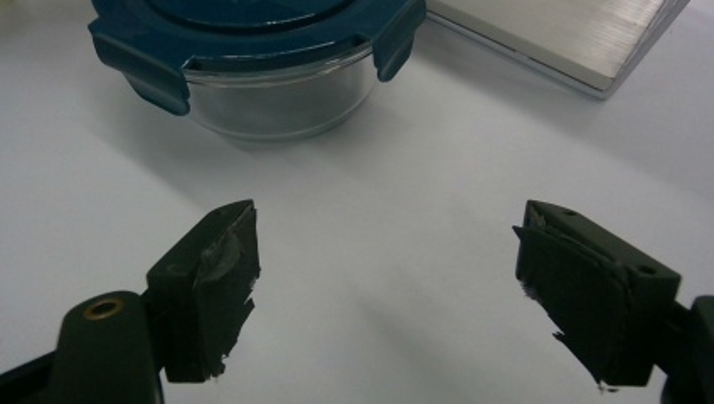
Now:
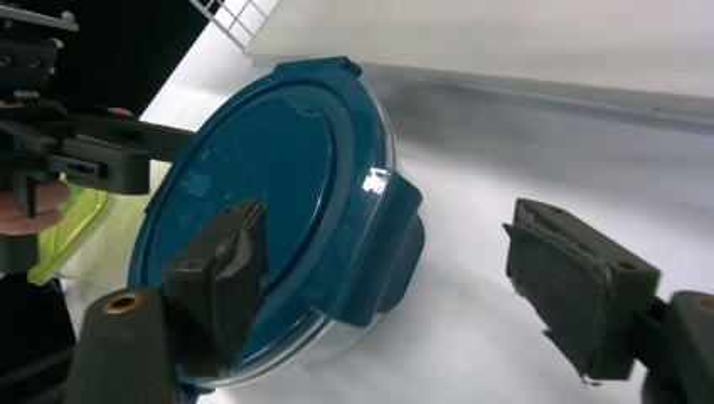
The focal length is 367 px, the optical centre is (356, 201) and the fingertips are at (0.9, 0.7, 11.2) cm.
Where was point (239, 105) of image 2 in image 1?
out of view
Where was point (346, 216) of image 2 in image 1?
[374, 6]
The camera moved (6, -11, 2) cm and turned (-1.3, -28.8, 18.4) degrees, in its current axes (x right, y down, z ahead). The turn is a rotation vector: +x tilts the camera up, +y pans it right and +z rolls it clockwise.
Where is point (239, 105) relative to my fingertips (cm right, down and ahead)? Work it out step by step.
Match in image 1: out of view, so can't triangulate
Estimated depth: about 19.2 cm
Right of the camera = (x - centre x) * depth / focal length = (239 - 356) * 19.2 / 367 = -6.1 cm
Down from the camera = (y - centre y) * depth / focal length = (105 - 201) * 19.2 / 367 = -5.0 cm
From the fingertips = (right, down, depth) - fingertips = (-6.1, -5.0, 19.2) - (0.9, 0.7, 11.2) = (-7.0, -5.7, 8.0) cm
Would closing now pinch that exact spot? no
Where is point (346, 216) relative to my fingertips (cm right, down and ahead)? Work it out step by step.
Match in image 1: (374, 6)
Lens distortion: small
Without the rotation = (374, 6) rotated by (1.3, 28.8, -18.4) degrees = (500, -56)
Shift in y = -56 - 216 = -272 px
Pixels from centre = -56 - 201 = -257 px
Depth = (focal length * move down - pixels from centre * move ahead) / shift = (367 * (-11) - (-257) * 2) / (-272) = (-4037 - (-514)) / (-272) = -3523 / (-272) = 13.0 cm
Right of the camera = (x - centre x) * depth / focal length = (346 - 356) * 13.0 / 367 = -0.4 cm
Down from the camera = (y - centre y) * depth / focal length = (216 - 201) * 13.0 / 367 = 0.5 cm
From the fingertips = (right, down, depth) - fingertips = (-0.4, 0.5, 13.0) - (0.9, 0.7, 11.2) = (-1.3, -0.2, 1.8) cm
Would closing now pinch that exact spot? no
